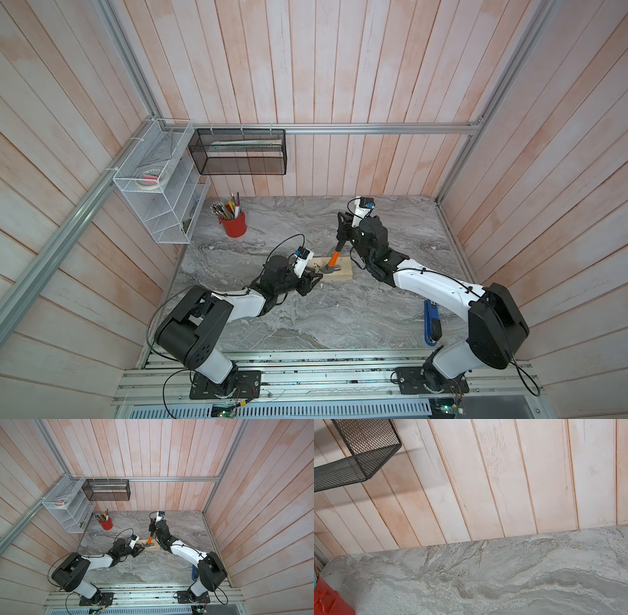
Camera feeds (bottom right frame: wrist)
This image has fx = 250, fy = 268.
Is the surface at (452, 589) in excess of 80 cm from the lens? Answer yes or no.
no
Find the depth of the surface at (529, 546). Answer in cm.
It's roughly 50.4 cm from the lens.
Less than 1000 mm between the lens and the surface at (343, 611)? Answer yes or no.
yes
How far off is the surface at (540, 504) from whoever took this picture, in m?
It's about 0.488 m away.
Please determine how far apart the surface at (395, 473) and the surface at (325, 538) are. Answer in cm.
Roughly 34.3 cm in a straight line.
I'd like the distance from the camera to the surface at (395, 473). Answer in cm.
Approximately 52.3 cm.
